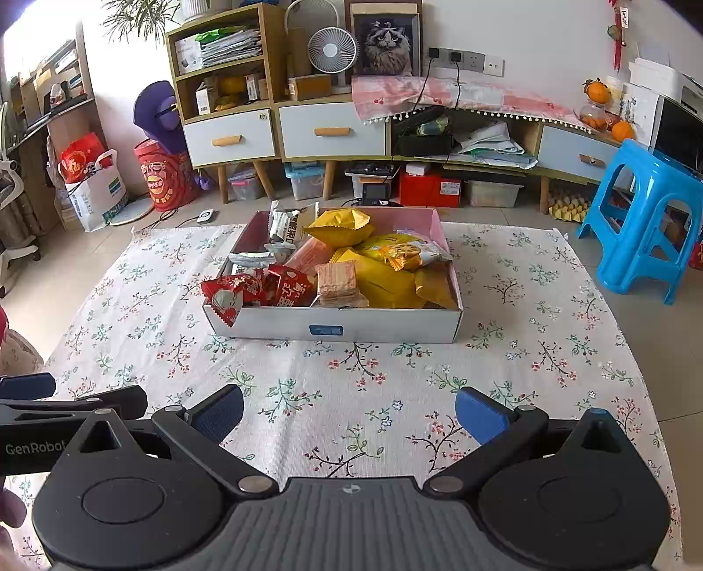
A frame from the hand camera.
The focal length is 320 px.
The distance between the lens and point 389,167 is 110 cm.
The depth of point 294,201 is 124 cm.
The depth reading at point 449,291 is 30 cm.
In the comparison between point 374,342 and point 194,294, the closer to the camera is point 374,342.
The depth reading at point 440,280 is 31 cm.
